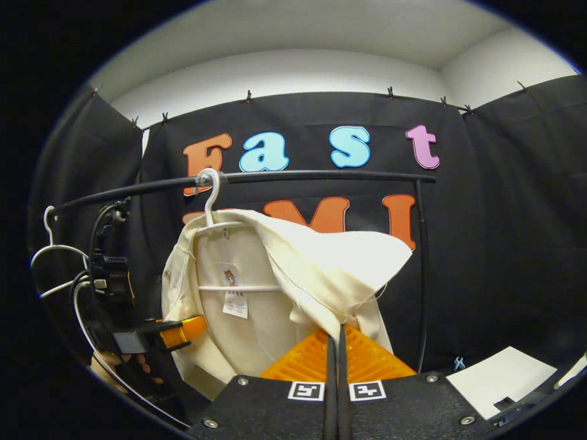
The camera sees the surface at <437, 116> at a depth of 91.7 centimeters.
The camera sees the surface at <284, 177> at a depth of 32.6 centimeters.
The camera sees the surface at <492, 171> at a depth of 77.7 centimeters.
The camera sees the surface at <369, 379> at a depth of 6.4 centimeters.
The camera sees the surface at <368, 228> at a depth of 86.0 centimeters.
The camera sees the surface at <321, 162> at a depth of 91.9 centimeters.
